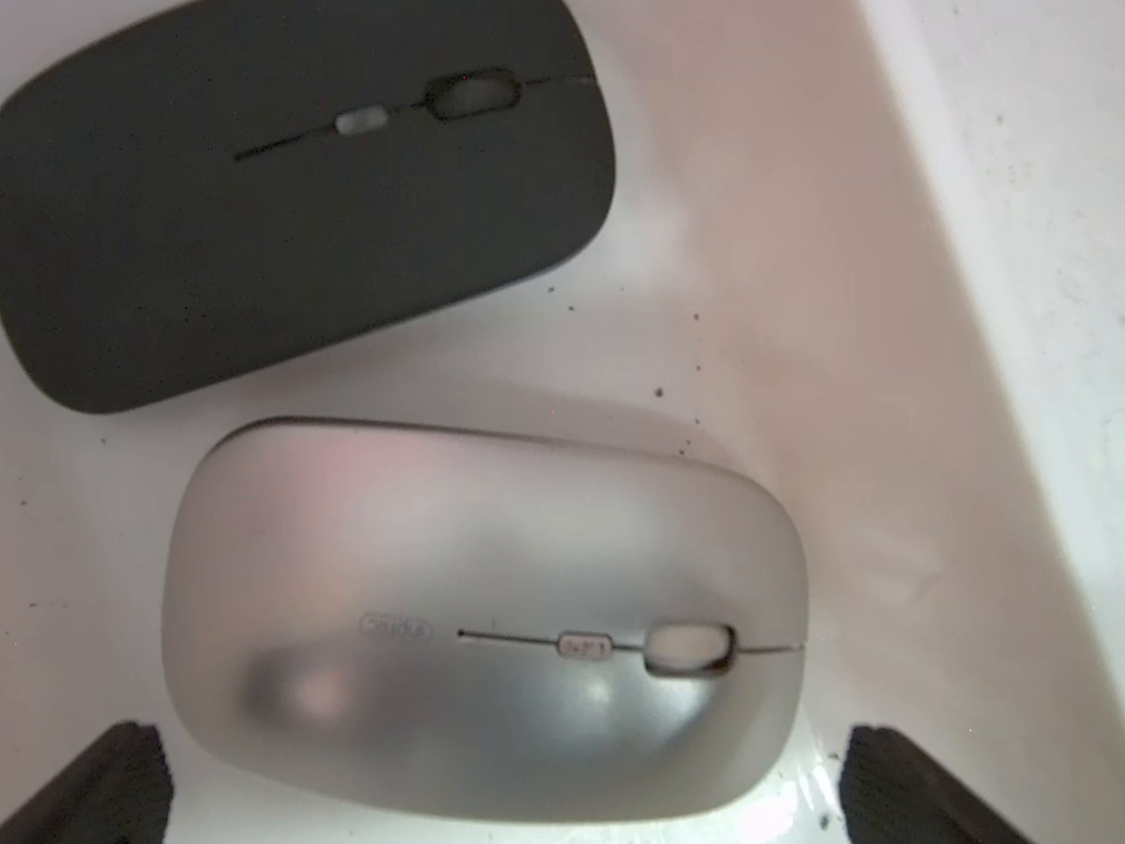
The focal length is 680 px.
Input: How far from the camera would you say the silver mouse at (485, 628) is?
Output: ~106 millimetres.
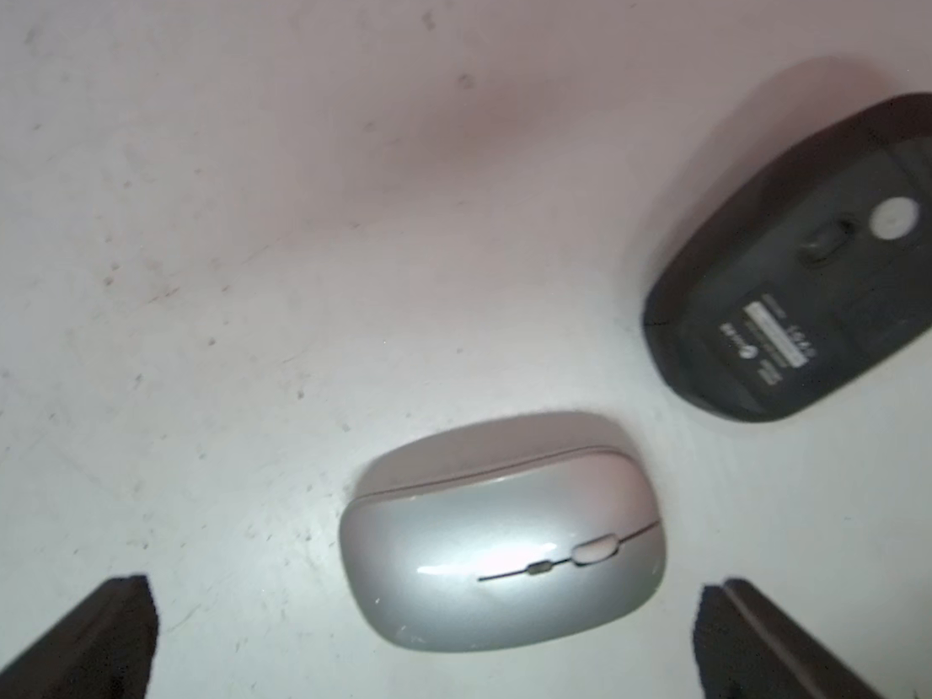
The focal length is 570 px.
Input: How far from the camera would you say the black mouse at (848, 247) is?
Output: ~150 millimetres.
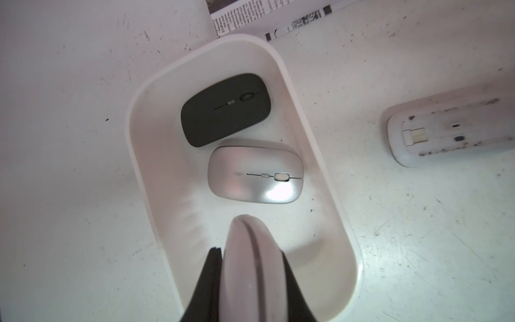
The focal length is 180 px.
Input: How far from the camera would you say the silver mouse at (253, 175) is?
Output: ~194 millimetres.
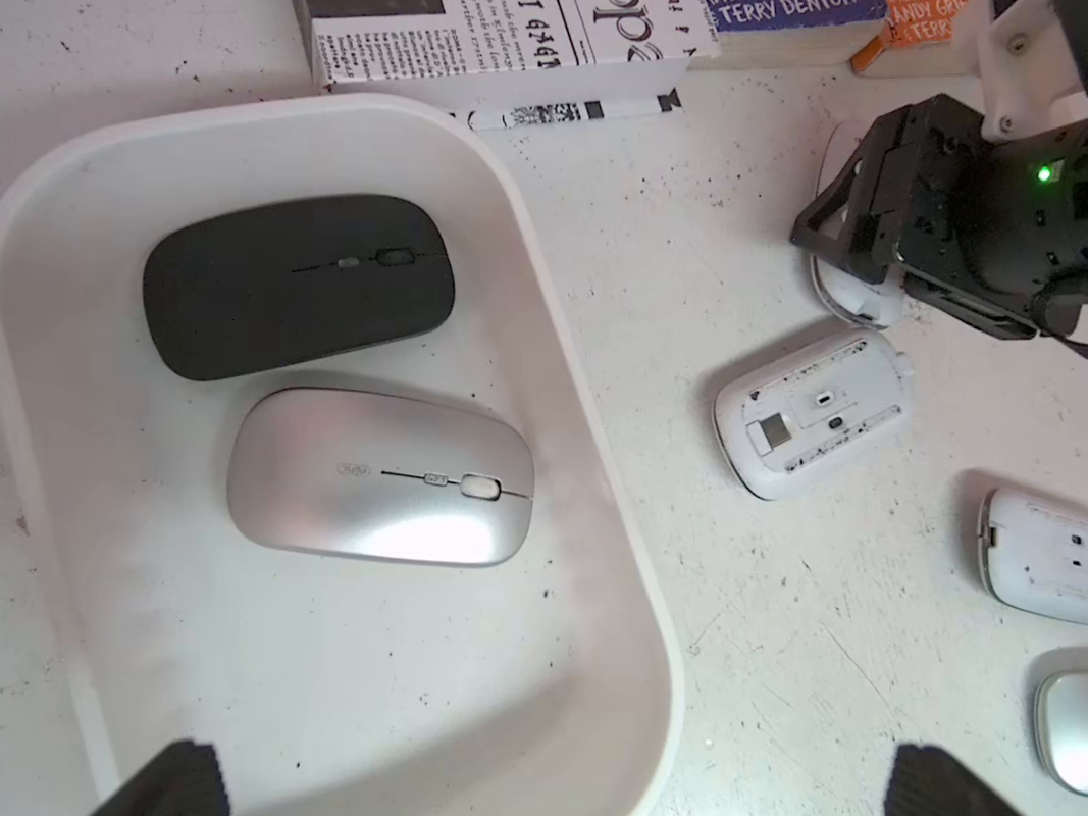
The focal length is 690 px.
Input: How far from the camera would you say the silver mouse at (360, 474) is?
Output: ~245 millimetres.
